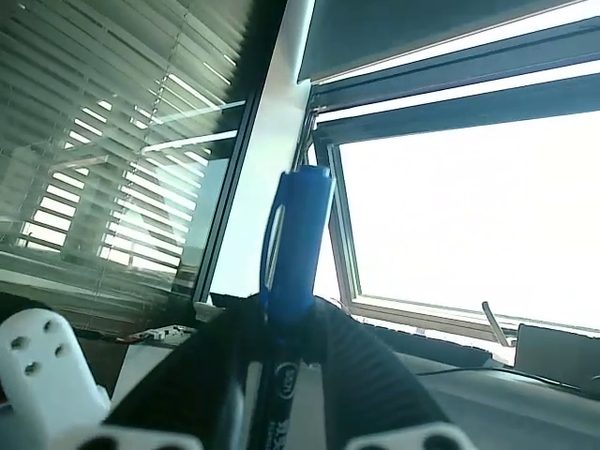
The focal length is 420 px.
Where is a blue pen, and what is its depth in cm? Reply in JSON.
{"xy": [288, 244], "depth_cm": 11.5}
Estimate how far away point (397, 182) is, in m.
0.816
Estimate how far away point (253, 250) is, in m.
0.872
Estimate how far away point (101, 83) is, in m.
0.722
